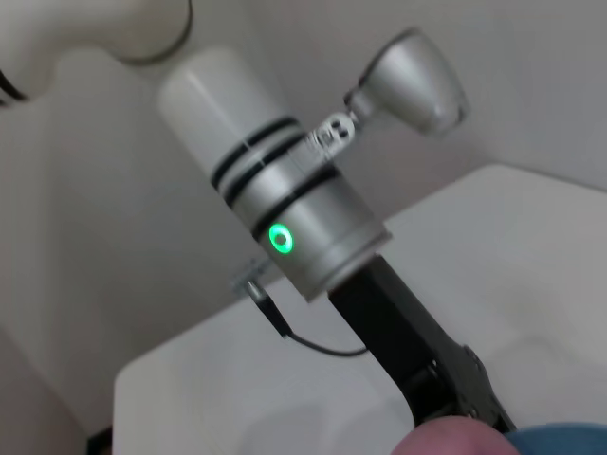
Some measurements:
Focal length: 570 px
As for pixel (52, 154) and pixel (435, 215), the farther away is pixel (52, 154).
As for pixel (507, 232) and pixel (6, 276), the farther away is pixel (6, 276).
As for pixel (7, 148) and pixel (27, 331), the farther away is pixel (27, 331).
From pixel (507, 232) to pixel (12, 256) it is 1.22 m.
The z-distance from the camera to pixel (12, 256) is 1.42 m.
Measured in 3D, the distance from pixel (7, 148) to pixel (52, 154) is 0.09 m.
